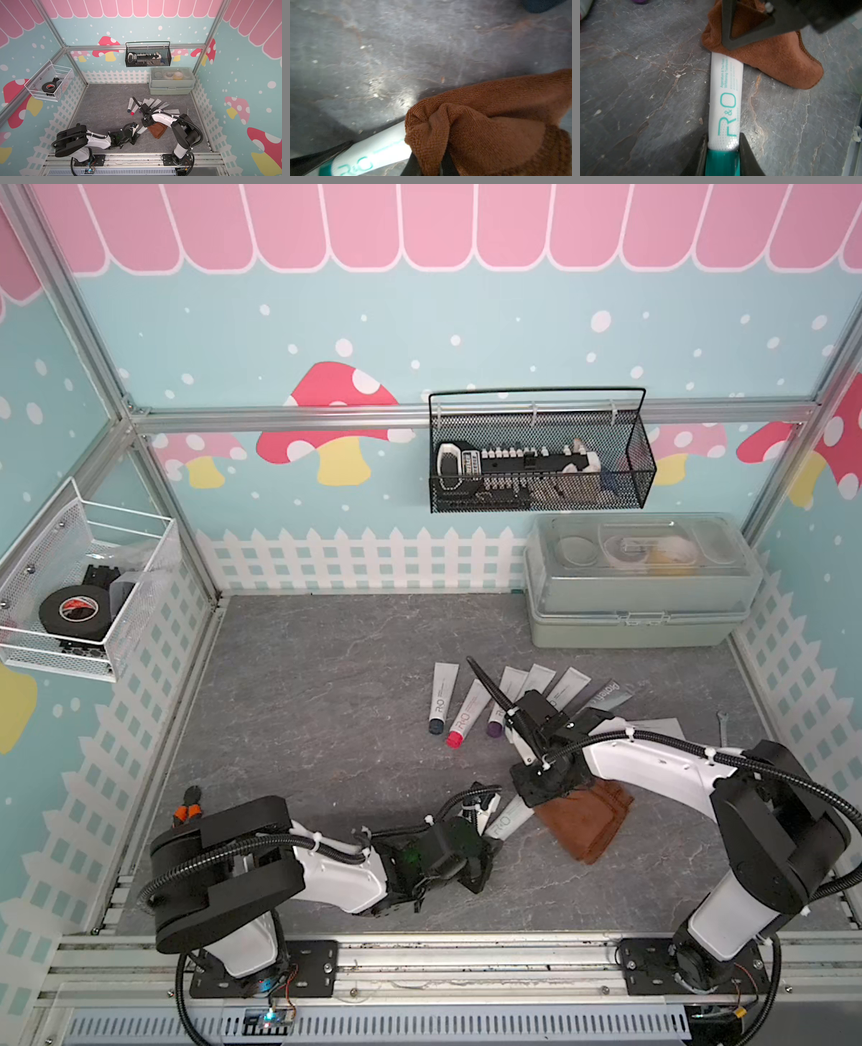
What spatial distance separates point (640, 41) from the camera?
4.58 inches

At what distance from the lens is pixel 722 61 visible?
11.3 cm

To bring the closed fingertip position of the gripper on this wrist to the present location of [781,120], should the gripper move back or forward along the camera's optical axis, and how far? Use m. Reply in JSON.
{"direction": "forward", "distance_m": 0.034}

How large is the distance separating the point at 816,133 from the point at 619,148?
222 millimetres

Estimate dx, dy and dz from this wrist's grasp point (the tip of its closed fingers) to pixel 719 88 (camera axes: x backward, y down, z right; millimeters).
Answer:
(-2, -48, -2)

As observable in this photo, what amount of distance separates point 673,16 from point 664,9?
0.052 ft

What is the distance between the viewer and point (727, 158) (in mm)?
71

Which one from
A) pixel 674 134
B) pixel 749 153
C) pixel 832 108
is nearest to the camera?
pixel 749 153

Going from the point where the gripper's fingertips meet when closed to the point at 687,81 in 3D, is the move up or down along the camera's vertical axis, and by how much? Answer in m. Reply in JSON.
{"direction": "up", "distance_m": 0.055}

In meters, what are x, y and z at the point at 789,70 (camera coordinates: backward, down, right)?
(-0.119, -0.018, 0.083)

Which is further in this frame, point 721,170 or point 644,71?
point 644,71

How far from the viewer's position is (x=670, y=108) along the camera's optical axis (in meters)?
0.101

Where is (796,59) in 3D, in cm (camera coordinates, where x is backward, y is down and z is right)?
(-11.0, -2.8, 8.4)

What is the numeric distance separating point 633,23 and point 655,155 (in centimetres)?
14.5

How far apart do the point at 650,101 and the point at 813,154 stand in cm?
20.1

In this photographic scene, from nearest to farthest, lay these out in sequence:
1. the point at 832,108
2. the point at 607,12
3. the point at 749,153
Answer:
the point at 749,153 < the point at 607,12 < the point at 832,108

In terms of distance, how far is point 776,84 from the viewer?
0.147 metres

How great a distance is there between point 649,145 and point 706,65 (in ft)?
0.313

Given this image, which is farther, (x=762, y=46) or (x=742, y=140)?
(x=762, y=46)

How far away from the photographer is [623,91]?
0.312ft

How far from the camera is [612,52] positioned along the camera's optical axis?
0.343 feet

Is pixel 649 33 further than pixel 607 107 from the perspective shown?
Yes

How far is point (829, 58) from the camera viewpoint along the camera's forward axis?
8.33 inches

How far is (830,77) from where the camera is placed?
18.9 cm

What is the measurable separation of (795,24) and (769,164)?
0.124 meters

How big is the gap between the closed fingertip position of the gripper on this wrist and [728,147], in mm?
23

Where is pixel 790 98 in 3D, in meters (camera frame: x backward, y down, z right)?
(-0.145, 0.018, 0.101)
